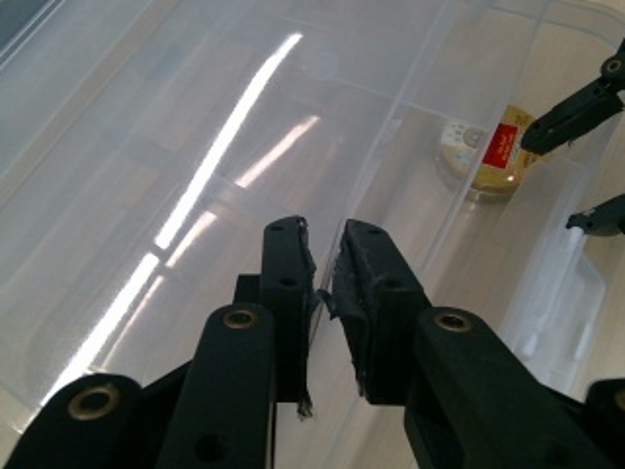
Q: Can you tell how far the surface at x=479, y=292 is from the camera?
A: 282 millimetres
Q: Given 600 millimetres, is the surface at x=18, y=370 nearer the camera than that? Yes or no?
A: yes
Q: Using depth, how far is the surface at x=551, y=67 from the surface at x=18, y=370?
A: 444 millimetres
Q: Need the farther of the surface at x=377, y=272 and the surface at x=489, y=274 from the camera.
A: the surface at x=489, y=274
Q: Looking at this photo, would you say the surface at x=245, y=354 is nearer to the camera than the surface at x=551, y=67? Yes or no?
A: yes
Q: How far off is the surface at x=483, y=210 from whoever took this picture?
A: 306 millimetres
